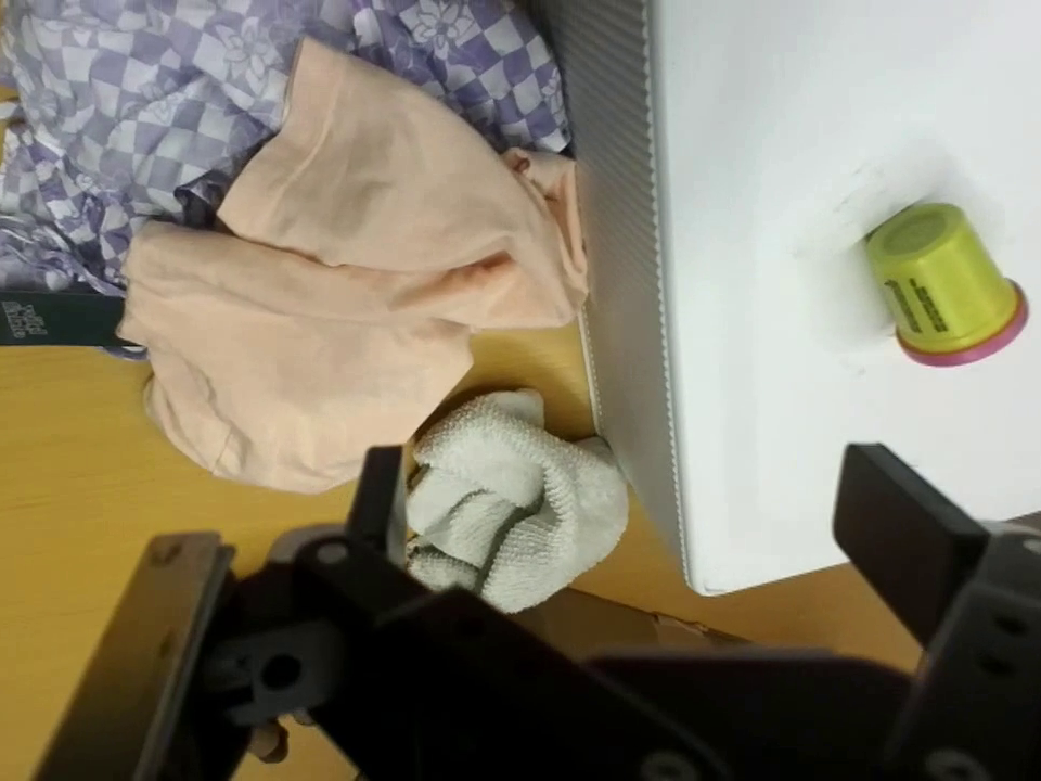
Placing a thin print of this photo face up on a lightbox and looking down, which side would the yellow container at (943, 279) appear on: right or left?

right

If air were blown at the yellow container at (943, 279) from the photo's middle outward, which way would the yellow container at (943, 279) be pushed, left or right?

right

